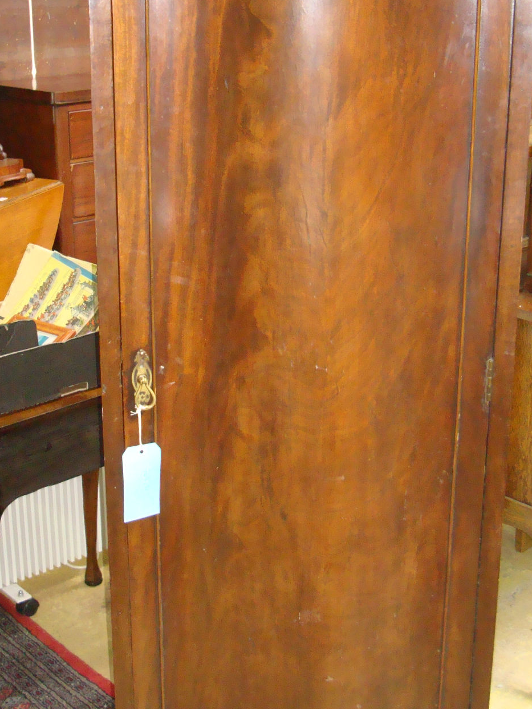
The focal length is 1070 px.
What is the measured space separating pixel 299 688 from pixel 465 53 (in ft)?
3.53

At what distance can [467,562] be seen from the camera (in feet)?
6.05

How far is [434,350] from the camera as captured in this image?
171cm

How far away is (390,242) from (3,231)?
2618 millimetres

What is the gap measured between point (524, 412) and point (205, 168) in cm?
134

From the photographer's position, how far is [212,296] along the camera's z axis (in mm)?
1661

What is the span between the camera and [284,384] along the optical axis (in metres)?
1.68

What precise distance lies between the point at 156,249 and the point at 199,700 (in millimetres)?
806

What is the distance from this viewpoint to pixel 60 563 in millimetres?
3069

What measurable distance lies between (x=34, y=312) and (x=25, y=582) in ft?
3.49

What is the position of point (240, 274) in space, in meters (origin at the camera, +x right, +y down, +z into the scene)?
(-0.04, -0.12, 1.64)

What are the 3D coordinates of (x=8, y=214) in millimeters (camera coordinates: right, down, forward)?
(-963, -524, 3982)

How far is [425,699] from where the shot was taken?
1911mm

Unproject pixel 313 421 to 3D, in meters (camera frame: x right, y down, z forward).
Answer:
(0.08, 0.11, 1.70)

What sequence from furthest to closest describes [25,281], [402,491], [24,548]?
1. [24,548]
2. [25,281]
3. [402,491]

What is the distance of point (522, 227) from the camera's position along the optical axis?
5.44 feet

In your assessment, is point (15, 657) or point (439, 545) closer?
point (439, 545)

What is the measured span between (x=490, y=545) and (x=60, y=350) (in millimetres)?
1020

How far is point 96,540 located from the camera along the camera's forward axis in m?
3.07

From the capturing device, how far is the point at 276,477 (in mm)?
1741

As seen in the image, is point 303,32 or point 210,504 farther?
point 210,504

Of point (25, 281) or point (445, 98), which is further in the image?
point (25, 281)

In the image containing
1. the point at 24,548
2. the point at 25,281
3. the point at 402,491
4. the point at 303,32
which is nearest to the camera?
the point at 303,32
